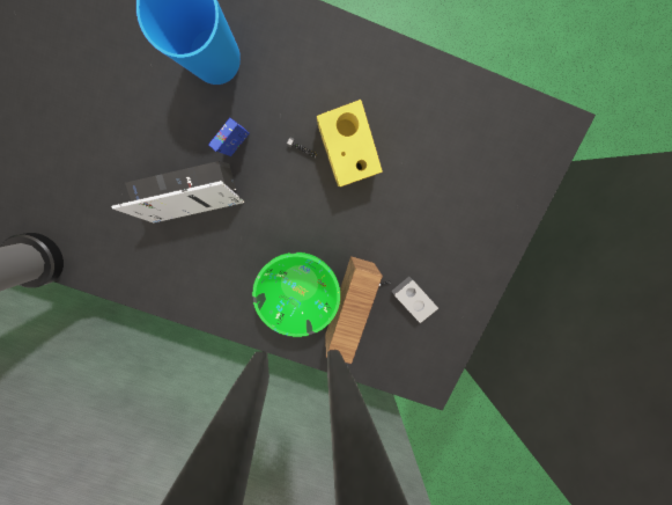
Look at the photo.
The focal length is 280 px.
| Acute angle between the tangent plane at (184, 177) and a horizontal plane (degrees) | 0 |
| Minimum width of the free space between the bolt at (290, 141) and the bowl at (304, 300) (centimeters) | 14.7 |
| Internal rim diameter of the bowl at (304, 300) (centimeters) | 12.2 |
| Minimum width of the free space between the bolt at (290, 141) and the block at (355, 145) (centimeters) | 1.5 |
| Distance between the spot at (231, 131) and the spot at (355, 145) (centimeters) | 16.7 |
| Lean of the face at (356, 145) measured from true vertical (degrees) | 90 |
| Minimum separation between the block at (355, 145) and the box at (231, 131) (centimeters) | 10.5 |
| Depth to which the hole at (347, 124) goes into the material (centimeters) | 4.2 |
